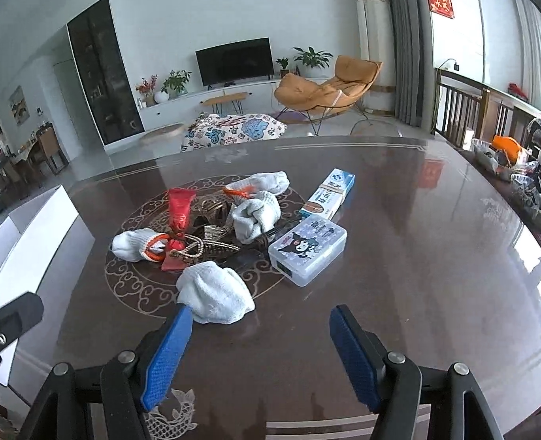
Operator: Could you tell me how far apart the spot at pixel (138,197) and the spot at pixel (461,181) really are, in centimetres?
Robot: About 74.0 centimetres.
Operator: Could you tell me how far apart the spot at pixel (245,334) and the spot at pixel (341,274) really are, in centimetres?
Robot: About 13.4 centimetres.
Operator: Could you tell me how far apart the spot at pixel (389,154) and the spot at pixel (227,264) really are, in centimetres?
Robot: About 46.0 centimetres.
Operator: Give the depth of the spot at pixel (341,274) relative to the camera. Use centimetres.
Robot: Depth: 28.4 centimetres.
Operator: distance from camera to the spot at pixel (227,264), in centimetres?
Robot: 31.3 centimetres, roughly.
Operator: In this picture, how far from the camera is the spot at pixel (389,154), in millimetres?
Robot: Somewhere near 524 millimetres.
